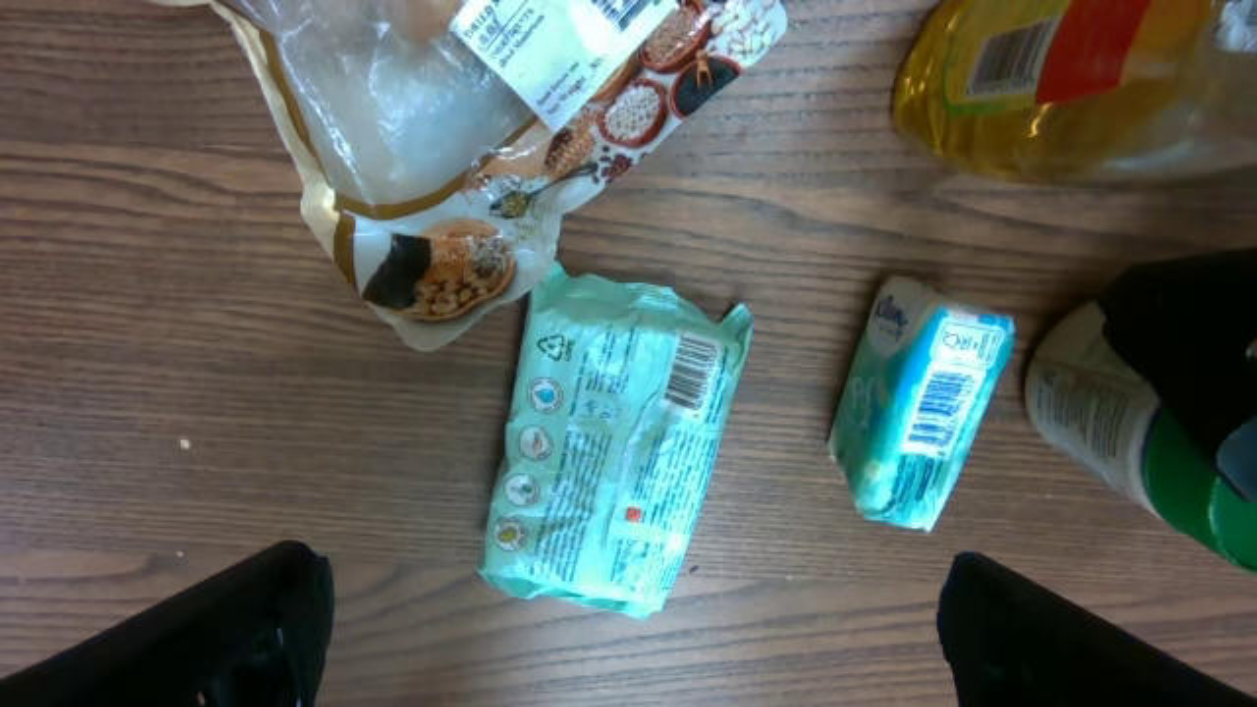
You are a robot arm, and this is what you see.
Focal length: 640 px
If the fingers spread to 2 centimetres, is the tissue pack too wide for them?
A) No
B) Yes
B
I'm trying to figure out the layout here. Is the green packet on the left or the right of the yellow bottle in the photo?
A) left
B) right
A
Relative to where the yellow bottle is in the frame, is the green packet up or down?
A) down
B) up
A
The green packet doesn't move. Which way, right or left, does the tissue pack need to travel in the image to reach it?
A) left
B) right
A
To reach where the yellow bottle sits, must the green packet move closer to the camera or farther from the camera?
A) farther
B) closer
B
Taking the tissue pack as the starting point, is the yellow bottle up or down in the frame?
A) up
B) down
A
